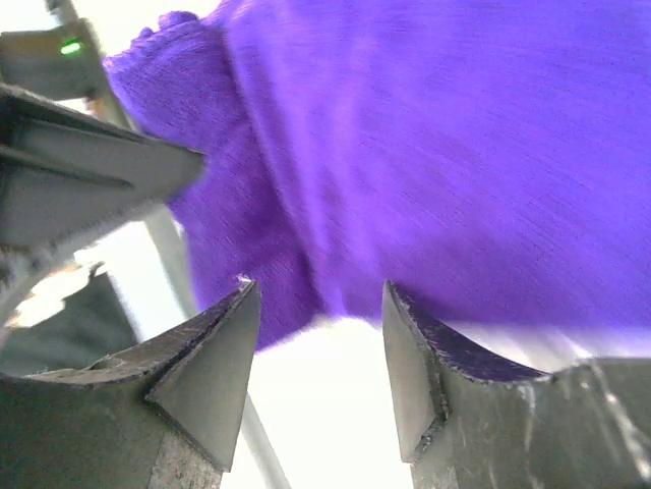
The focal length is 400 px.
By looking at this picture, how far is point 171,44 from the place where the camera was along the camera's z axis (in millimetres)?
173

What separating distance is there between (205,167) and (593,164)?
0.505 ft

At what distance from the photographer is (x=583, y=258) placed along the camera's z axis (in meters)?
0.102

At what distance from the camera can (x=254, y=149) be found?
0.613 feet

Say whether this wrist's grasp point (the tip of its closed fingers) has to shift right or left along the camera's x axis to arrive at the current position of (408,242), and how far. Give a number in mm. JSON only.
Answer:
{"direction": "right", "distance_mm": 33}

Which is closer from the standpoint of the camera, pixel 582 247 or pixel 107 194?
pixel 582 247

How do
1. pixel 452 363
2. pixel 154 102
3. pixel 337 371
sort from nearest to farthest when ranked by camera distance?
pixel 452 363
pixel 154 102
pixel 337 371

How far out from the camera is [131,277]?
657 mm

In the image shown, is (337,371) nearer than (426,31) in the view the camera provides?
No

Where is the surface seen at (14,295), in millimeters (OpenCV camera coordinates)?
(-123, 21, 152)

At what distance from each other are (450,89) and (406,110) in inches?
0.68

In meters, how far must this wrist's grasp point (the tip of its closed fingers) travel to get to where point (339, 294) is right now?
0.043

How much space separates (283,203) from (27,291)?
0.369ft

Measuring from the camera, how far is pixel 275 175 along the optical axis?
0.188 m

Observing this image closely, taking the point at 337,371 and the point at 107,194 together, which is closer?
the point at 107,194

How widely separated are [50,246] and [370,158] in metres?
0.127

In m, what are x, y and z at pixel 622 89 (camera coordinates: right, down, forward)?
(0.061, -0.032, 0.083)

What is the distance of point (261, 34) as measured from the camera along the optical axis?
6.46 inches

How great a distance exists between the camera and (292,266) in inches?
7.59

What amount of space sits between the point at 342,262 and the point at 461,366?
0.359 ft

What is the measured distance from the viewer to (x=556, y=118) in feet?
0.311

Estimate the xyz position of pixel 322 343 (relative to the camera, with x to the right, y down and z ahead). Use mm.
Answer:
(-6, 58, 230)

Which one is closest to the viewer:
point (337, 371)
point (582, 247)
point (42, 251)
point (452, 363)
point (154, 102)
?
point (452, 363)

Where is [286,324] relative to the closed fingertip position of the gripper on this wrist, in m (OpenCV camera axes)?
(-0.017, 0.021, 0.042)

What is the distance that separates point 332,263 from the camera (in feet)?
0.610

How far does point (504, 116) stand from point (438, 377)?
0.071m

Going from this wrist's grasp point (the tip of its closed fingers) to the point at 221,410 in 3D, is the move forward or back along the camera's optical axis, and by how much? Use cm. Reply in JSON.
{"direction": "back", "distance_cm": 4.9}
